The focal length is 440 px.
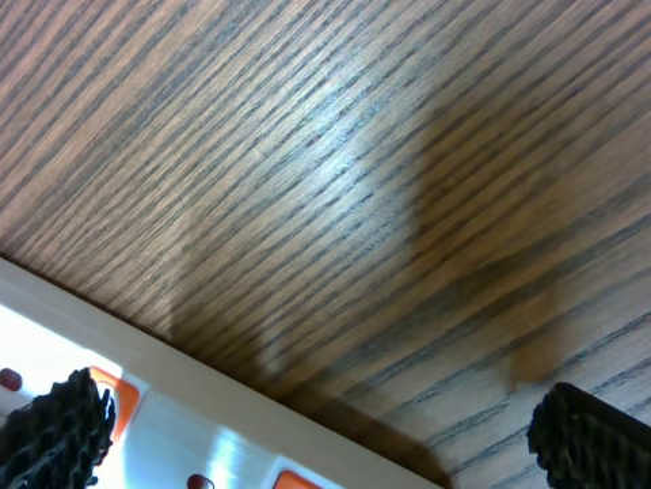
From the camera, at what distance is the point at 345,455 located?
0.11 m

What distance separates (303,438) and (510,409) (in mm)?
52

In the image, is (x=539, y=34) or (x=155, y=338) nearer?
(x=539, y=34)

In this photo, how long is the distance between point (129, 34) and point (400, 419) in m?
0.12

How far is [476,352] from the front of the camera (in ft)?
0.35

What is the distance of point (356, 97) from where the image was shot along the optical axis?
0.10 metres

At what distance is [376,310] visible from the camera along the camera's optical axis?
0.11 m

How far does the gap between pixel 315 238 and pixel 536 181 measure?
52mm

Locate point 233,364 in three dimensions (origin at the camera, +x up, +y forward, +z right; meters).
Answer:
(-0.033, 0.122, -0.025)

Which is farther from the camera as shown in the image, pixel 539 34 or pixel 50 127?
pixel 50 127

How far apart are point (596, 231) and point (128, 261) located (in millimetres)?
118

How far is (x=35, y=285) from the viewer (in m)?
0.12

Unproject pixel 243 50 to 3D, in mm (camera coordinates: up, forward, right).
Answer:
(46, 104, -19)

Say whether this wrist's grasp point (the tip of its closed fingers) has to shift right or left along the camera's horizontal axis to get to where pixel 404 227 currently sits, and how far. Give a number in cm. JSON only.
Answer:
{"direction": "right", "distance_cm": 1.7}

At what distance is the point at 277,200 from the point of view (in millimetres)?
110

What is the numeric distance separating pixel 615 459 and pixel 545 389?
32 mm

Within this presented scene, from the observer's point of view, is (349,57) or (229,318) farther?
(229,318)

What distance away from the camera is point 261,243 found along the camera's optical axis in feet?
0.37

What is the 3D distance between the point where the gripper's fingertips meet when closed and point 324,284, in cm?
3.0

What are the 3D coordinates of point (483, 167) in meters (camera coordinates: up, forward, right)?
(0.017, 0.098, 0.035)

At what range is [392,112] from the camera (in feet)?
0.33

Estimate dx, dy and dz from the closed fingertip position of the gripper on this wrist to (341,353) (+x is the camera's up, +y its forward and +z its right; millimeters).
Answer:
(6, 19, 3)

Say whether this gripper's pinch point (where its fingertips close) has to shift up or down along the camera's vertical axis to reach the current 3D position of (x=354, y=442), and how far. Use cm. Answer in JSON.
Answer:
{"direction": "down", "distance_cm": 1.9}

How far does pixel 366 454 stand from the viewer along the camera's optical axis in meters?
0.11

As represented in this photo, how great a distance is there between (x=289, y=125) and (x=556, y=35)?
6.1 cm
